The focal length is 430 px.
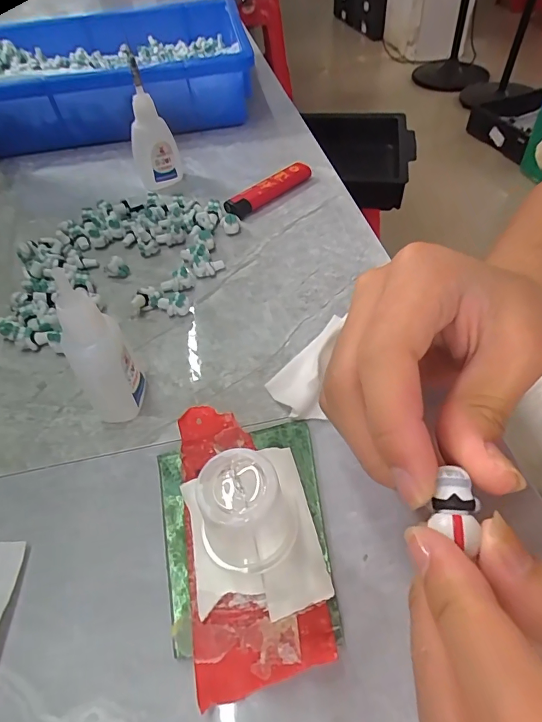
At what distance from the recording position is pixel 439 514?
118mm

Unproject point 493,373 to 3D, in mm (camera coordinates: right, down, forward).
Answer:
(71, 4, 137)

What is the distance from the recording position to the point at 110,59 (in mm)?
484

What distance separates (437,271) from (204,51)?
45.8 cm

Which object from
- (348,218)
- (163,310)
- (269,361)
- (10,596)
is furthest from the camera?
(348,218)

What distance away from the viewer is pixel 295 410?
0.647ft

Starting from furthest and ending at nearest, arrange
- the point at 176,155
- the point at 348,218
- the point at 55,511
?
1. the point at 176,155
2. the point at 348,218
3. the point at 55,511

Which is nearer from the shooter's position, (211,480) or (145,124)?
(211,480)

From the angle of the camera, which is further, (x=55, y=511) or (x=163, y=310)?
(x=163, y=310)

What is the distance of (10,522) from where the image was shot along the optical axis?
0.181m

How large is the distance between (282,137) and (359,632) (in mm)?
398

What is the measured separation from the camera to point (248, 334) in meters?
0.242

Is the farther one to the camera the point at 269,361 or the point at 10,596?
the point at 269,361

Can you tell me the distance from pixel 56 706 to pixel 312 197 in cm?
32.3

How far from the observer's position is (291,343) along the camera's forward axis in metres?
0.235

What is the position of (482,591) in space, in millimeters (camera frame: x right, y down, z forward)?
(46, 50, 93)

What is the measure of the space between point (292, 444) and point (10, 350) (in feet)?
0.560

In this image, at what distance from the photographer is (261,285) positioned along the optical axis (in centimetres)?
26.8

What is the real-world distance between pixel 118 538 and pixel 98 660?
0.041 metres

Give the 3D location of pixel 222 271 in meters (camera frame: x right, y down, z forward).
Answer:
(-0.032, -0.058, 0.278)

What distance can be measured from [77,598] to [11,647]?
2.5cm

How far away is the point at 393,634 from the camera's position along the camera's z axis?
14.5 cm

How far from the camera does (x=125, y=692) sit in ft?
0.462
